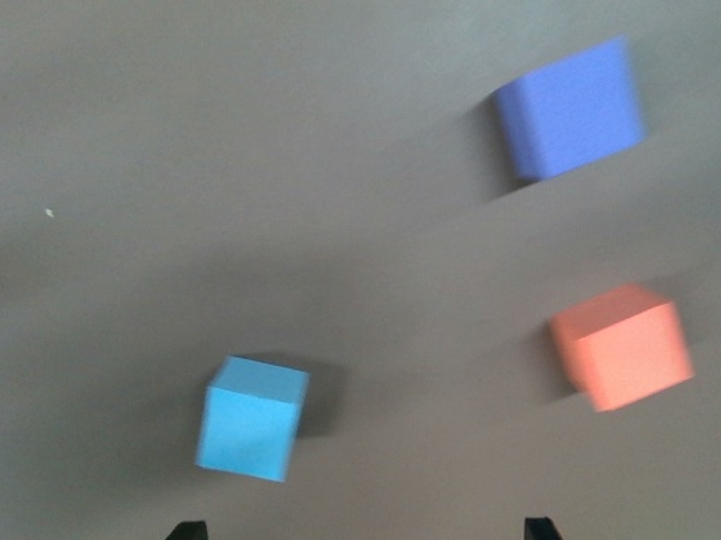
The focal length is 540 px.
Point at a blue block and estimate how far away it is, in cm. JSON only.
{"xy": [569, 113], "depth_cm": 30.8}
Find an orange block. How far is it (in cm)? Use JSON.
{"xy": [618, 339], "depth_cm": 35.9}
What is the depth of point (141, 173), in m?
0.359
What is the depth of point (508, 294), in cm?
40.3
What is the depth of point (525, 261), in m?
0.396
